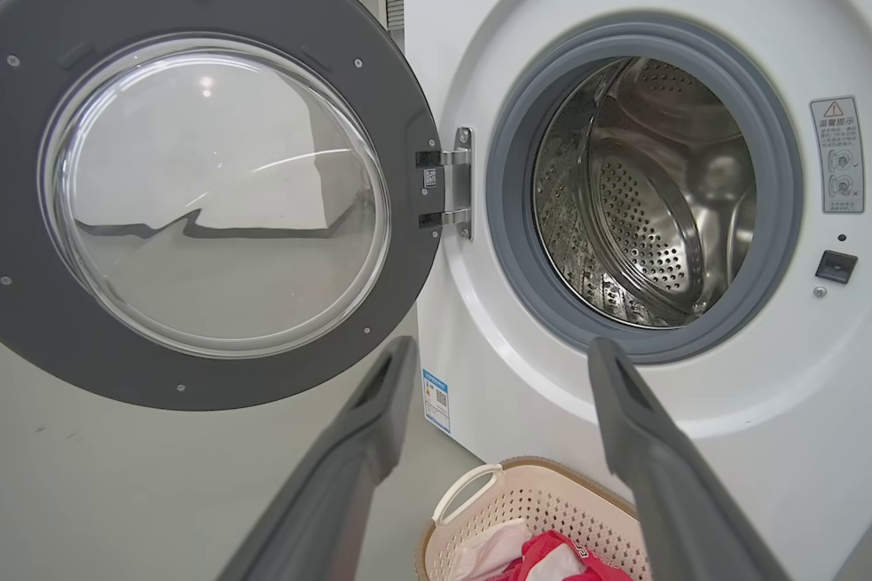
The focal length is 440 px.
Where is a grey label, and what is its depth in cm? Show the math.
Pixel: (834, 112)
Opposite edges: (833, 99), (847, 212)
Span in pixels = √((847 − 833)² + (212 − 99)²) = 114 px
Actual span ≈ 8.0 cm
Depth = focal length × actual span ÷ span in pixels = 440 × 8.0 ÷ 114 = 30.9 cm
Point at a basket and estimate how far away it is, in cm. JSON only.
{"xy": [535, 490], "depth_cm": 55.3}
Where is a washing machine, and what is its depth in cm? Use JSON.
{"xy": [692, 158], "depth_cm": 68.6}
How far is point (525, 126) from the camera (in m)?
0.50
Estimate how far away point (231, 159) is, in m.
0.39
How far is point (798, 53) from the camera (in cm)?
29.8
